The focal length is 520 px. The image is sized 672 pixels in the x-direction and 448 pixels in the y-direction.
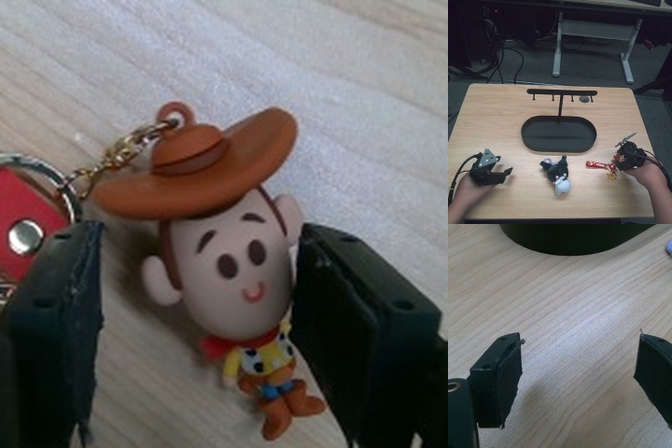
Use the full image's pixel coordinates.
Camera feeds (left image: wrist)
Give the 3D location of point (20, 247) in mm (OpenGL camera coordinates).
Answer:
(-43, -5, -104)

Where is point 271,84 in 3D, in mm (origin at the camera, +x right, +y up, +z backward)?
(11, 33, -127)

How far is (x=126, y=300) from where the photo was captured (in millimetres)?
117

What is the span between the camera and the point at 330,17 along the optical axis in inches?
5.19

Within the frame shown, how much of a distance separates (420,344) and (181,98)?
0.248ft

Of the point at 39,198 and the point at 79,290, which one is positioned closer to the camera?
the point at 79,290

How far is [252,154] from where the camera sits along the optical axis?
0.084 metres

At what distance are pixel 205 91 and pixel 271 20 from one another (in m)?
0.024

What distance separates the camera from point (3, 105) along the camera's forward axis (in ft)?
0.361

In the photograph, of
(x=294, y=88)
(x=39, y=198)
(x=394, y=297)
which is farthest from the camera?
(x=294, y=88)

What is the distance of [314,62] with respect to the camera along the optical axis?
13.0 centimetres

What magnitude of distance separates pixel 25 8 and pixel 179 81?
0.125ft

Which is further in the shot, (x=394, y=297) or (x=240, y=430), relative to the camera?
(x=240, y=430)

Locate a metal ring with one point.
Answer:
[8,224]

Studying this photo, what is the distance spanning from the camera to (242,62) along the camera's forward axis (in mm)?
125

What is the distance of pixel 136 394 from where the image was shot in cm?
11.7

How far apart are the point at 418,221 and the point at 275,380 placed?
2.48 inches

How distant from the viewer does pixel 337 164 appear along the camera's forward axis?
132 mm
